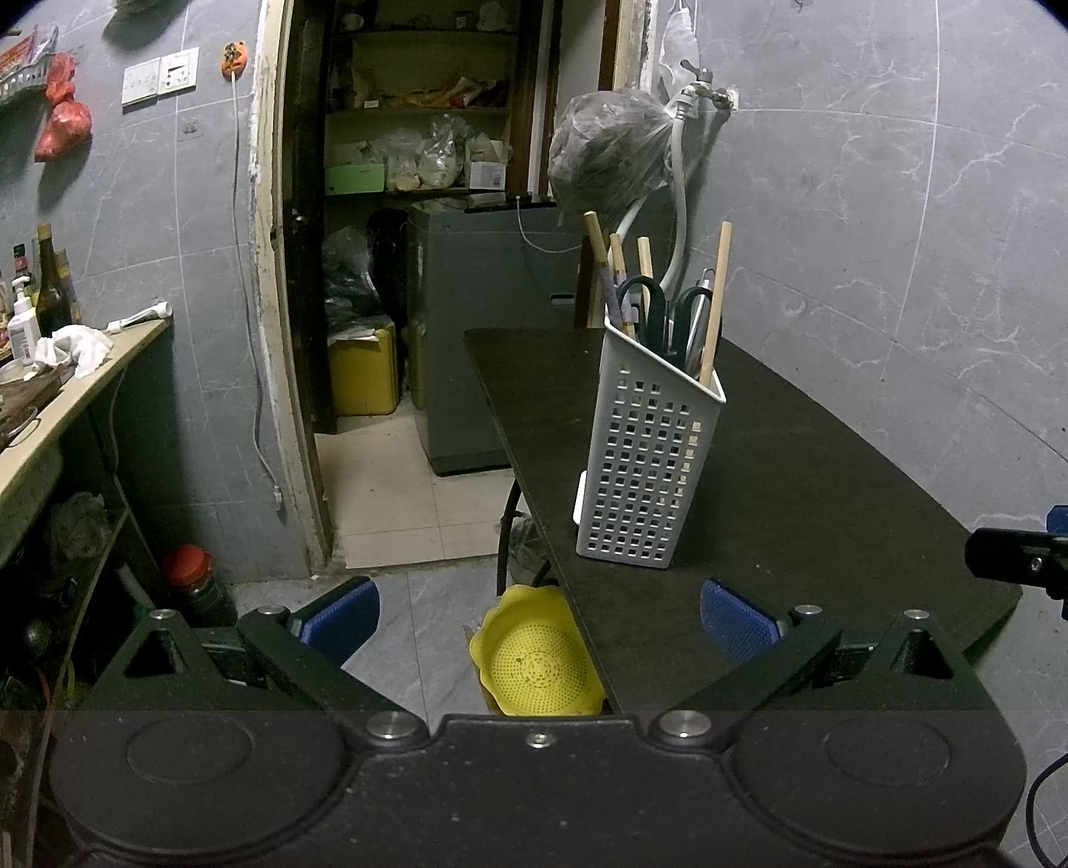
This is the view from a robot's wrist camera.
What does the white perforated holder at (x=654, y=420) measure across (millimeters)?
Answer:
about 73 mm
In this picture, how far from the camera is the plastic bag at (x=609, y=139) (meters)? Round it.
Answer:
about 0.70 m
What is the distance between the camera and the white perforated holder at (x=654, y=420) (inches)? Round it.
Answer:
about 12 in
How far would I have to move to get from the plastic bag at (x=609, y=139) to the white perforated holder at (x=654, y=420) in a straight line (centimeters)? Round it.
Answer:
about 65 cm
